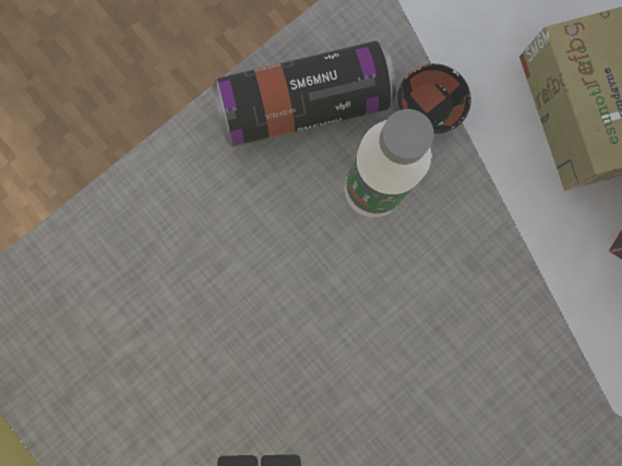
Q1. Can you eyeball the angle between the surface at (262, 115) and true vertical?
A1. 51 deg

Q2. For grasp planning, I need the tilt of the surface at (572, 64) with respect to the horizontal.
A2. 0 deg

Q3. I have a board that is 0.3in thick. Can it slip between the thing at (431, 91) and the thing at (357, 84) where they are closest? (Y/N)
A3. N

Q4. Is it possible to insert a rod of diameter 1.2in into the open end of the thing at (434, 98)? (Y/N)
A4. Y

